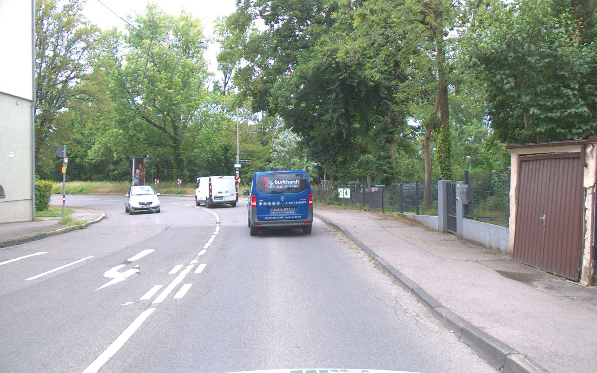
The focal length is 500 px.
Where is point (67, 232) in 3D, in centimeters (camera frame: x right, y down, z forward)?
(-838, 168, 1780)

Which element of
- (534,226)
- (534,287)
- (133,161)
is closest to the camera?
(534,287)

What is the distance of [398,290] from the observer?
23.7 feet

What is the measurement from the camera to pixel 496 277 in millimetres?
7824

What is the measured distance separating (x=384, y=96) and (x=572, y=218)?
1802 cm

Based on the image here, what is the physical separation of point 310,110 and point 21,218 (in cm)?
1809

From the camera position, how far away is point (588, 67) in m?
9.57

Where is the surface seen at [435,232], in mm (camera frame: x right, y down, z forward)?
(3677, 1297, 13972)

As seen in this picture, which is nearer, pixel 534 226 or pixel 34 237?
pixel 534 226

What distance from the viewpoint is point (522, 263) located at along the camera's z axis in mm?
8959

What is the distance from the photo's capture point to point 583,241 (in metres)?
7.58

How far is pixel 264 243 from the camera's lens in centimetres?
1296

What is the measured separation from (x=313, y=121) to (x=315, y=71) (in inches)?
186

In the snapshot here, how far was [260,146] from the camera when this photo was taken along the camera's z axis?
56.4 m

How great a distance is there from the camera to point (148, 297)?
22.7 ft

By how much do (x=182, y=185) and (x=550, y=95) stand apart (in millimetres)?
50019

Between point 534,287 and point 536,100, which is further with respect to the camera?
point 536,100

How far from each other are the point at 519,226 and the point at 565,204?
144 centimetres

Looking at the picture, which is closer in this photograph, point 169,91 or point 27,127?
point 27,127

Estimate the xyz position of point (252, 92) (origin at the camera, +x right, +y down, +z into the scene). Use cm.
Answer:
(-308, -528, 3042)

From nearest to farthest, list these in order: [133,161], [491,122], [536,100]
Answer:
[536,100] → [491,122] → [133,161]

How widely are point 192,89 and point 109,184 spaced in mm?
17796

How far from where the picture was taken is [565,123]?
982 cm
